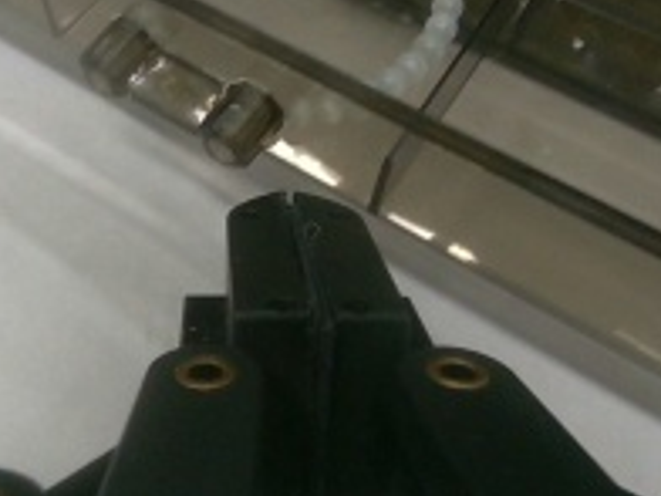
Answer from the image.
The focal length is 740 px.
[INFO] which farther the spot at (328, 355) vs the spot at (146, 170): The spot at (146, 170)
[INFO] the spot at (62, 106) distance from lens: 16.5 cm
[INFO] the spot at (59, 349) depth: 13.6 cm
